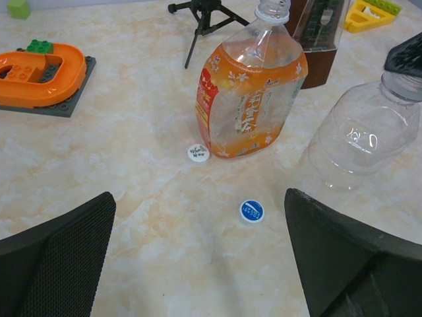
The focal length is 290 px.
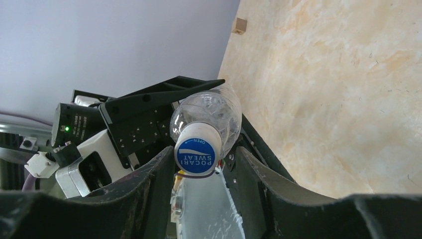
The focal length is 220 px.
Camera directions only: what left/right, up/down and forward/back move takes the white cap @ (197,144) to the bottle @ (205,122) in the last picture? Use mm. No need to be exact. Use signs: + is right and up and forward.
[4, 14, 20]
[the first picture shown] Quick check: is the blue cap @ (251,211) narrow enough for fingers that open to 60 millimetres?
yes
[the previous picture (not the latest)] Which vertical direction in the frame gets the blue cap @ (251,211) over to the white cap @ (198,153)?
up
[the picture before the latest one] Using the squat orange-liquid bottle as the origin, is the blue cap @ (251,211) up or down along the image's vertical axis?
down
